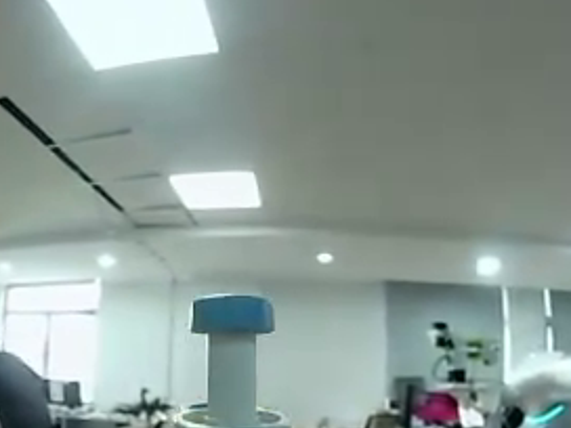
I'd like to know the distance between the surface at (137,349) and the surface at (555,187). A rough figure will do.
My estimate is 16 feet.
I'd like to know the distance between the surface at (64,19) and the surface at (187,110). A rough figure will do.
My estimate is 3 feet.
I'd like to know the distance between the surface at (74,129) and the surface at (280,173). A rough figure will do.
My estimate is 5 feet.
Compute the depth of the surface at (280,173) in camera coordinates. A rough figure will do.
The surface at (280,173) sits about 10 feet away.
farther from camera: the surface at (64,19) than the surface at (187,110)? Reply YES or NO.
NO
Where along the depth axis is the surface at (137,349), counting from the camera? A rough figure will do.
17 feet.
